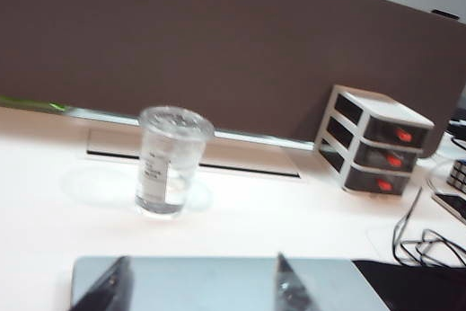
Determine whether the thin silver laptop at (216, 287) is within 150 millimetres of the end-effector fingertips. (Y/N)
N
